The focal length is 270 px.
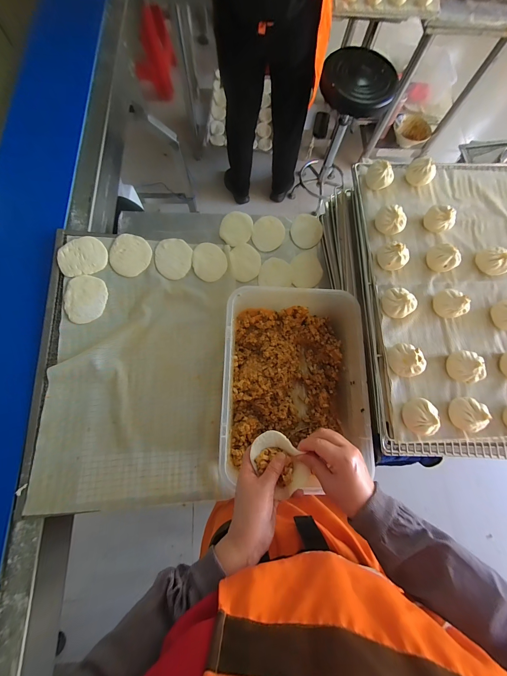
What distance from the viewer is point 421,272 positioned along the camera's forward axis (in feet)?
1.797

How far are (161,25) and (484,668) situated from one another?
2.496 meters

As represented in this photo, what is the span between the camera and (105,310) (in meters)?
0.597

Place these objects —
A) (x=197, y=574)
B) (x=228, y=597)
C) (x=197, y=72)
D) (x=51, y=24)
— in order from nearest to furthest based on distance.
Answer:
(x=228, y=597)
(x=197, y=574)
(x=51, y=24)
(x=197, y=72)

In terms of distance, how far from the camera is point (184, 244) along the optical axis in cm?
66.5

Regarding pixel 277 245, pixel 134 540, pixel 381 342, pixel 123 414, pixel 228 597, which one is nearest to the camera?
pixel 228 597

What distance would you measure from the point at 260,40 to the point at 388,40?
3.800ft

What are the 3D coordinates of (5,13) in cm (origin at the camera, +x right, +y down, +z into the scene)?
(-95.3, -124.9, 103.1)

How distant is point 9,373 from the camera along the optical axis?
735mm

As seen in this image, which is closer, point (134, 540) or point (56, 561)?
point (56, 561)

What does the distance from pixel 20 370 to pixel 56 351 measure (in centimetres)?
34.2

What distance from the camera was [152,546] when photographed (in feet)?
4.124

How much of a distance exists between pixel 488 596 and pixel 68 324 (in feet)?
2.514

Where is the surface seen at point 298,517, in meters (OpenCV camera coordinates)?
(0.075, 0.298, 0.444)

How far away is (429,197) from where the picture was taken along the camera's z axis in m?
0.593

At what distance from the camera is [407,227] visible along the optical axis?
57.7 centimetres

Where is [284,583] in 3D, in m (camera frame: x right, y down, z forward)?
(0.031, 0.243, 0.265)

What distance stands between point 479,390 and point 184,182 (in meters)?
1.403

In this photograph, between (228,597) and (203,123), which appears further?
(203,123)

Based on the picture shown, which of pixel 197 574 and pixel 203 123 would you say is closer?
pixel 197 574

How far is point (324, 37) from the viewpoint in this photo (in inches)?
35.07

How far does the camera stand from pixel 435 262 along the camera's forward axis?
53.8 centimetres

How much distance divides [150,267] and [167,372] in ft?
0.844
